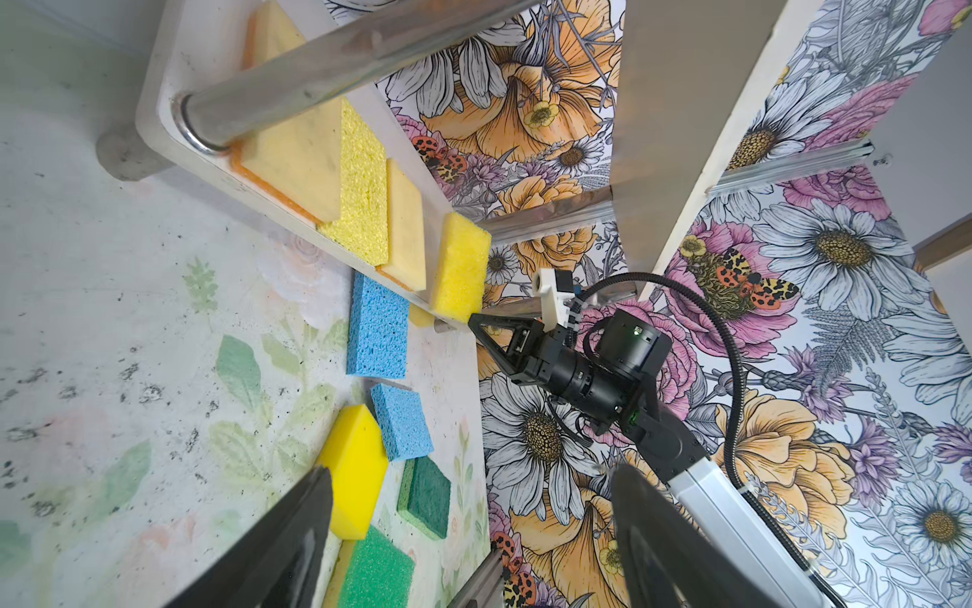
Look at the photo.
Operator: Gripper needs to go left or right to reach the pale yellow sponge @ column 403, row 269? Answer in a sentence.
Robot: The side of the gripper that the pale yellow sponge @ column 403, row 269 is on is the left.
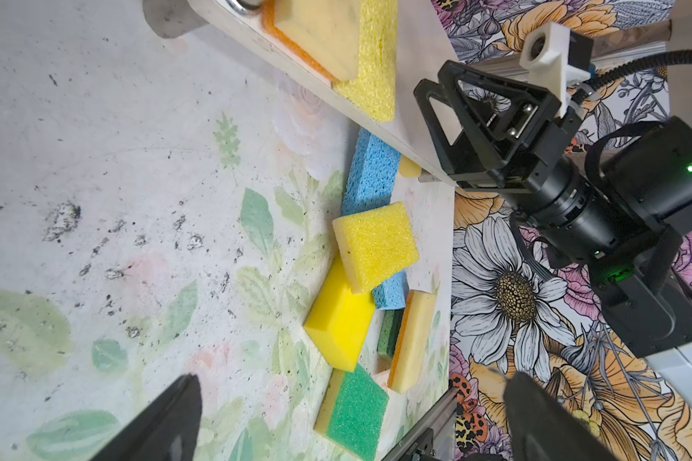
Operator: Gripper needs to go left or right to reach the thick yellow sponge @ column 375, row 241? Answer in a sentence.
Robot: The side of the gripper that the thick yellow sponge @ column 375, row 241 is on is the right.
